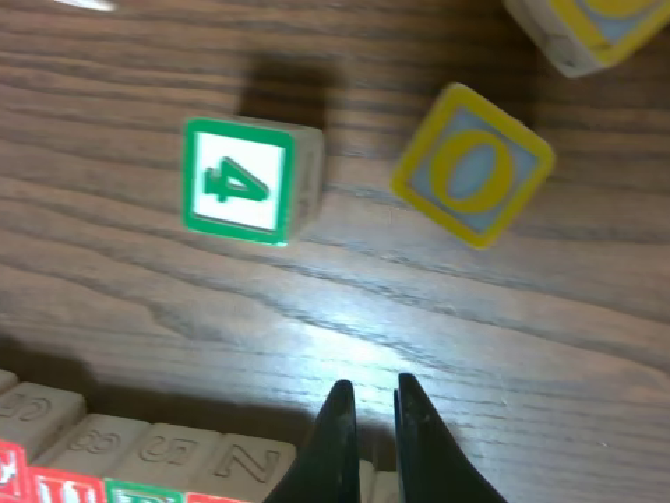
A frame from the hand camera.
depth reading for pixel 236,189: 11.9 cm.
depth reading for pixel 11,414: 17.8 cm.
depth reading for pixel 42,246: 17.5 cm.
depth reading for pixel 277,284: 15.8 cm.
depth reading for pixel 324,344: 16.1 cm.
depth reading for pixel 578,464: 15.2 cm.
